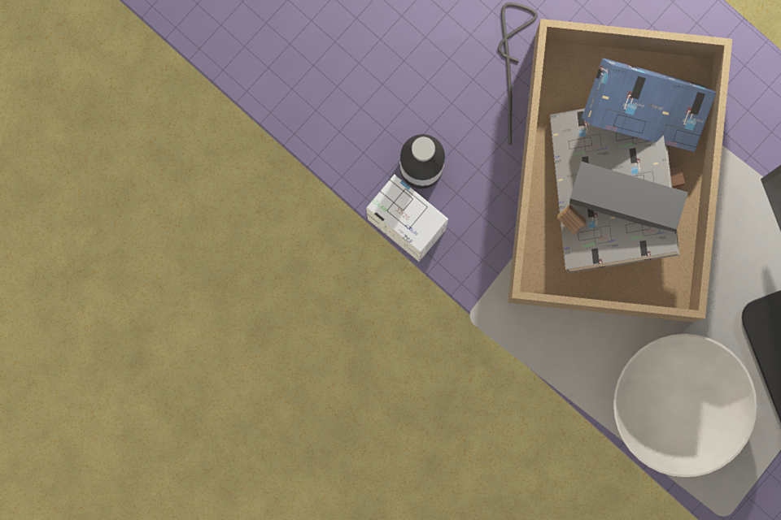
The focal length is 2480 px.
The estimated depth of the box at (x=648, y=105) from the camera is 11.0 ft.
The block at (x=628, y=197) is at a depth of 11.0 ft.
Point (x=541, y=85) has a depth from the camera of 11.4 ft.
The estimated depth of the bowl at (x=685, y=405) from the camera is 11.3 ft.
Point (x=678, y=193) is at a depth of 11.0 ft.
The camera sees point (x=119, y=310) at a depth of 14.0 ft.
